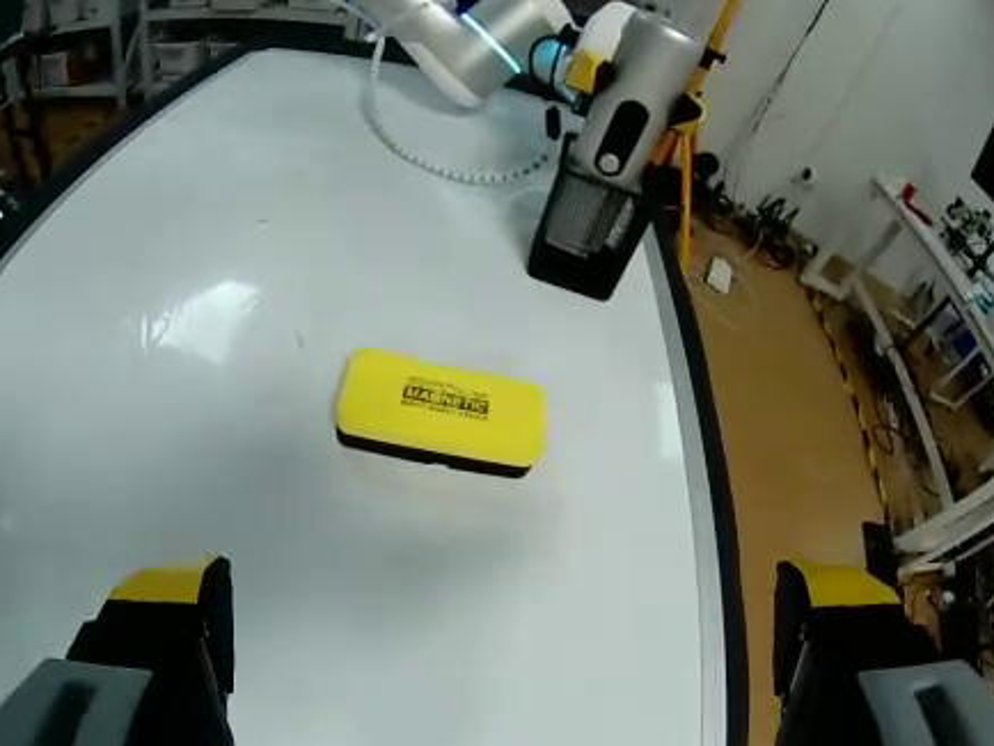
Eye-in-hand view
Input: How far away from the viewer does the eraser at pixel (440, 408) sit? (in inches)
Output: about 10.0 inches
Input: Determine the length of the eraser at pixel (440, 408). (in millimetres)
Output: about 115 millimetres
